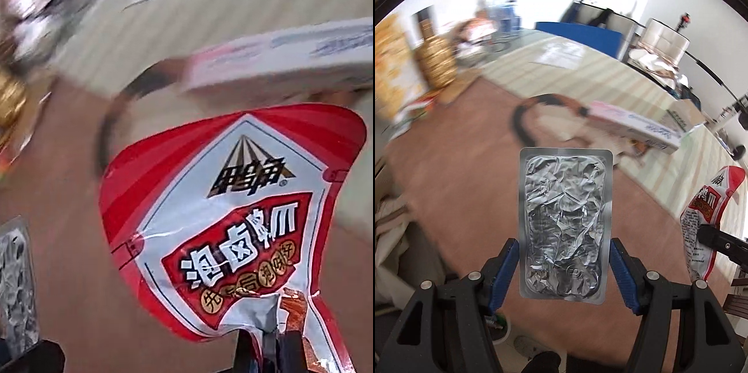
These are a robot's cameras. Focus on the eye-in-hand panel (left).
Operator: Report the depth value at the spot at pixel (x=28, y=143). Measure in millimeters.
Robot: 527 mm
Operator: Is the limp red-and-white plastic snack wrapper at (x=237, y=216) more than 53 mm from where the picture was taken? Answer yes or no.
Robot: Yes
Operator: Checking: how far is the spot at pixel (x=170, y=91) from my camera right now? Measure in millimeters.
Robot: 371 mm
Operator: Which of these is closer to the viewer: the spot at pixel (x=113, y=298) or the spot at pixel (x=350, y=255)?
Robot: The spot at pixel (x=350, y=255)
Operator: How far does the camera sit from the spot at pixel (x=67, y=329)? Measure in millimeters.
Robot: 350 mm
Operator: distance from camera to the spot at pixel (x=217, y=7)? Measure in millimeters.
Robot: 381 mm
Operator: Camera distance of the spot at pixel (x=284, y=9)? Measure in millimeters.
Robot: 324 mm
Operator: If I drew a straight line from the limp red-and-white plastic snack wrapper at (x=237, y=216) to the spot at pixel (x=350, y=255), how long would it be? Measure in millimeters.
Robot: 139 mm
